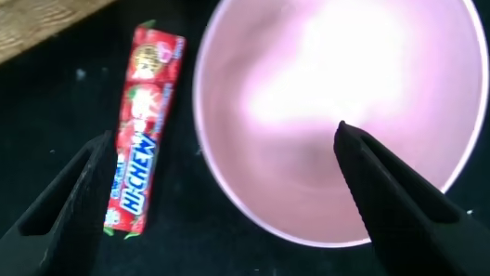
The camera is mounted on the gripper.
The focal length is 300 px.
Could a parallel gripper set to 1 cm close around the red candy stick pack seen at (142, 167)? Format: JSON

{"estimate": false}

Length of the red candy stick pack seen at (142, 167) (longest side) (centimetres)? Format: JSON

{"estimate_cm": 12.4}

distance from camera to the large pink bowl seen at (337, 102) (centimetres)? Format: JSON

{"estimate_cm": 19.9}

